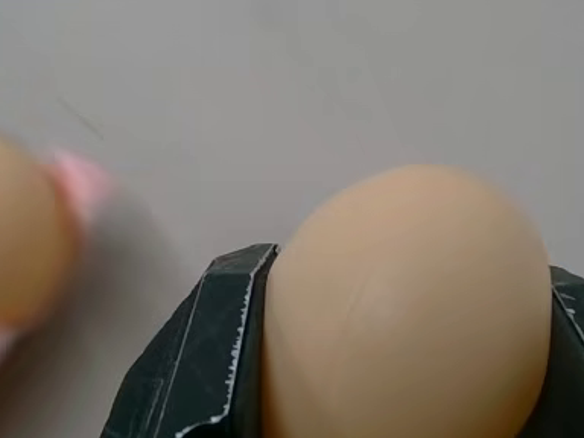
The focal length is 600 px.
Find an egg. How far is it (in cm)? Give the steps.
Pixel: (405, 324)
Edges: (263, 342), (548, 342)
Size in the image = 548 - 263 = 285 px
Real size ≈ 3.4 cm
Depth = focal length × real size / size in the image = 600 × 3.4 / 285 = 7.2 cm
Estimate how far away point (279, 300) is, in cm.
7.2
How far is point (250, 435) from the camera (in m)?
0.063
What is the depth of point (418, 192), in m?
0.077
